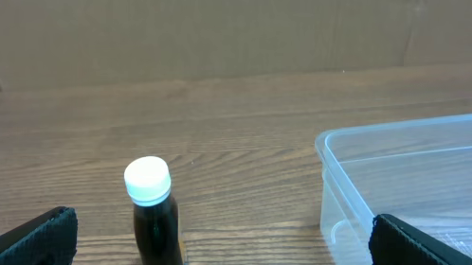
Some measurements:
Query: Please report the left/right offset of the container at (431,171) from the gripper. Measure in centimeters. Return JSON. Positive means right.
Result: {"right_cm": 20}
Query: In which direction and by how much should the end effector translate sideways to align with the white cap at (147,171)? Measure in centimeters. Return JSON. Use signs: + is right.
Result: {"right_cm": -5}
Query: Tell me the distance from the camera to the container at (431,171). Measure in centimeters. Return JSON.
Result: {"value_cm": 29}
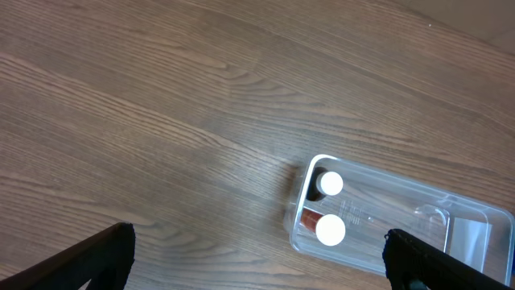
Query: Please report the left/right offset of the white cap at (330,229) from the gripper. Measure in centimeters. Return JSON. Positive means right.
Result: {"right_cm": 8}
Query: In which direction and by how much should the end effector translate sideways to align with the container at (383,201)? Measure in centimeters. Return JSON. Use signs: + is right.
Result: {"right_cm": 22}
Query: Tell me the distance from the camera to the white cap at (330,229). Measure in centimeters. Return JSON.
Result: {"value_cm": 29}
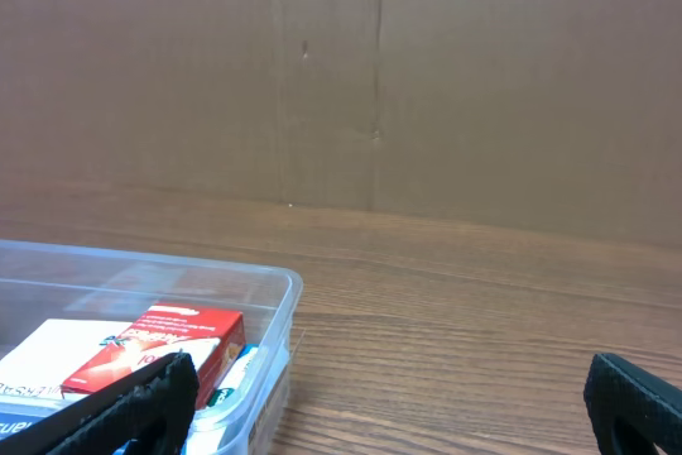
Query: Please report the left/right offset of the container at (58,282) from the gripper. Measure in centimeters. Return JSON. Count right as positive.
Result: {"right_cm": -25}
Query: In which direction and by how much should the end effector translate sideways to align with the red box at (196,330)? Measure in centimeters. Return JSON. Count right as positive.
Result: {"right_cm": -13}
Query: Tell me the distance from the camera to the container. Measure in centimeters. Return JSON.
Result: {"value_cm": 31}
